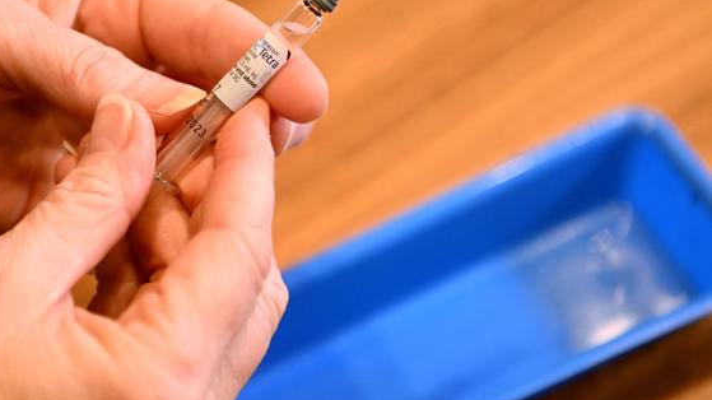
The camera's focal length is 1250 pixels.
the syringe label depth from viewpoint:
28.8 cm
